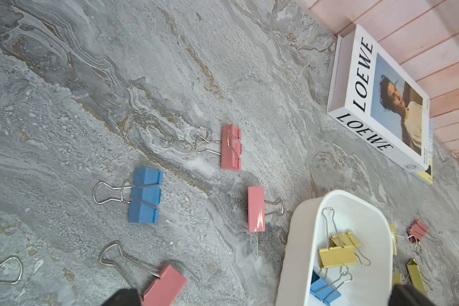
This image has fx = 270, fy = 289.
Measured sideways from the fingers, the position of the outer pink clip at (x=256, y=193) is 9 mm to the left.
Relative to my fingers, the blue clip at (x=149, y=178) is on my left.
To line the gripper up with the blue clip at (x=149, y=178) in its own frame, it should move 113 mm to the left and 57 mm down.
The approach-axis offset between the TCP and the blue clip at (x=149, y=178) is 157 mm.
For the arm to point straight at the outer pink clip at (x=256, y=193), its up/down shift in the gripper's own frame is 105 mm down.
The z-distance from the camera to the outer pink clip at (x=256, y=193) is 321 mm.
